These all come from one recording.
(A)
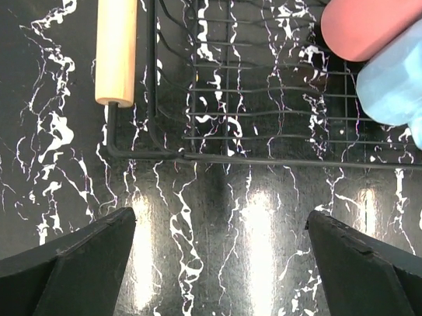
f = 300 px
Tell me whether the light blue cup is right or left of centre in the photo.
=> Right.
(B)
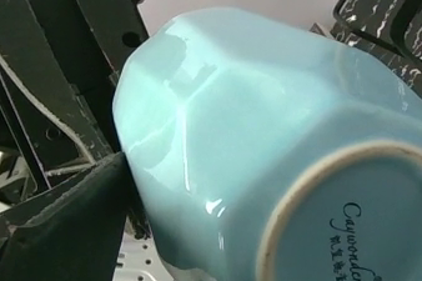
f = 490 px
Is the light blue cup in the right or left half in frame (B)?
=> Right.
